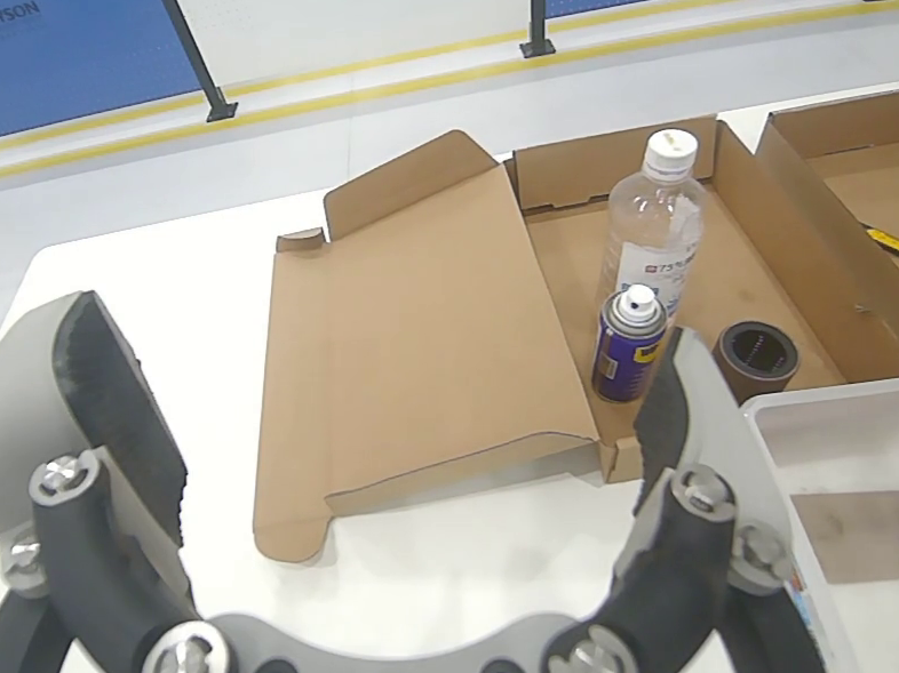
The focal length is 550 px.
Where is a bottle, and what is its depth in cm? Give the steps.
Location: (655, 207)
Endpoints: (610, 217), (702, 227)
Size in pixels = √((702 - 610)² + (227 - 217)²) = 93 px
Actual size ≈ 6.4 cm
Distance from the camera = focal length × actual size / size in pixels = 550 × 6.4 / 93 = 37.8 cm
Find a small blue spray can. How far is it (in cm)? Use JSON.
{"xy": [630, 325], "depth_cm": 36.8}
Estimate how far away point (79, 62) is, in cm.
243.4
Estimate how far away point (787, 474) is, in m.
0.38
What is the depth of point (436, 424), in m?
0.42
